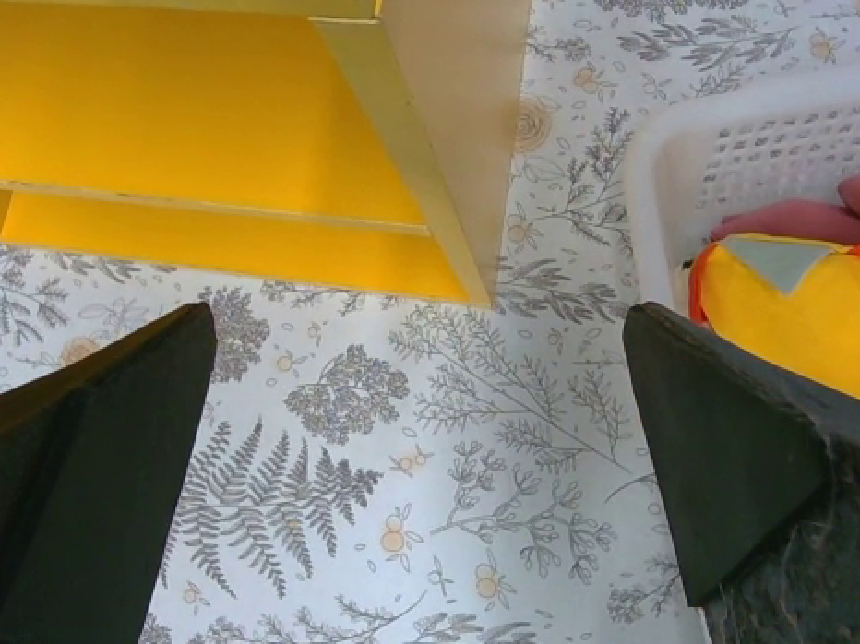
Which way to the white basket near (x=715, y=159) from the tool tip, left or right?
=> Right.
